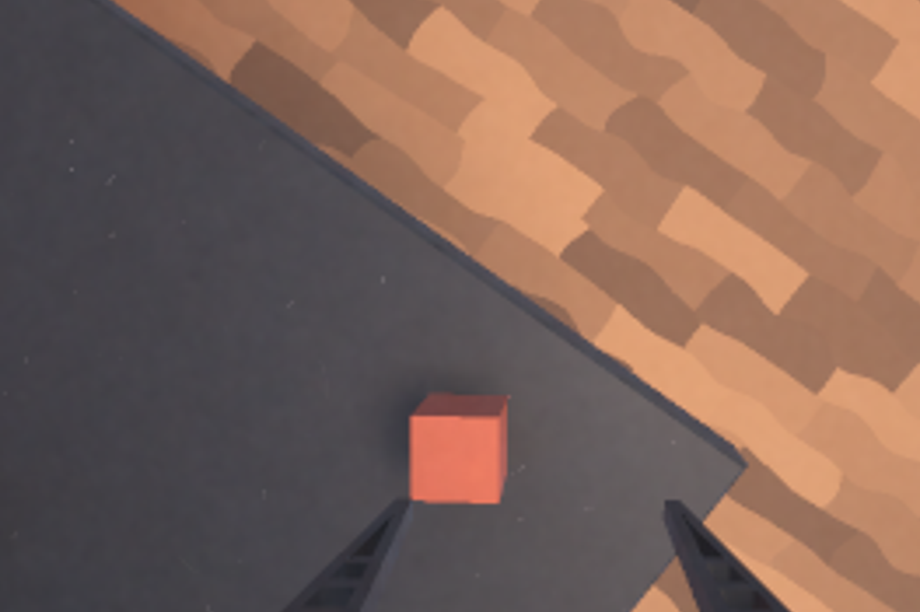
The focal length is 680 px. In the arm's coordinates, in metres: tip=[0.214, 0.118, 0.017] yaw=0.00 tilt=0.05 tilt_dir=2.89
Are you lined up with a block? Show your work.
Block: pixel (460, 449)
Going straight down, the gripper lands at: (552, 396)
Error right in the picture ≈ -0.033 m
Error up in the picture ≈ -0.012 m
Picture right, in the arm's axes = (cos(yaw), sin(yaw)) = (cos(0.00), sin(0.00)) = (1.000, 0.000)
Picture up, in the arm's axes = (-sin(yaw), cos(yaw)) = (0.000, 1.000)
Move = error right × picture right + error up × picture up = -0.033 × (1.000, 0.000) + (-0.012) × (0.000, 1.000) = (-0.033, -0.012) m
Target = tip + move = (0.214, 0.118) + (-0.033, -0.012) = (0.181, 0.106) m
Distance to move = √((-0.033)² + (-0.012)²) = 0.035 m
Lined up (within 0.02 m)? 0.035 ≥ 0.02, so no
